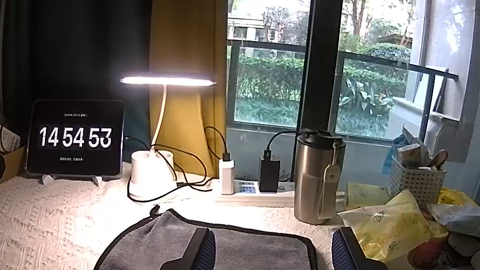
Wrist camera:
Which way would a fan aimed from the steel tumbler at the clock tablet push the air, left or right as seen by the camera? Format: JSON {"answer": "left"}
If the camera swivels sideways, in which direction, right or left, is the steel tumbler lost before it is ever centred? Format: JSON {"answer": "left"}
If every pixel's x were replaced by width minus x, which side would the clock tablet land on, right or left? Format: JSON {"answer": "right"}
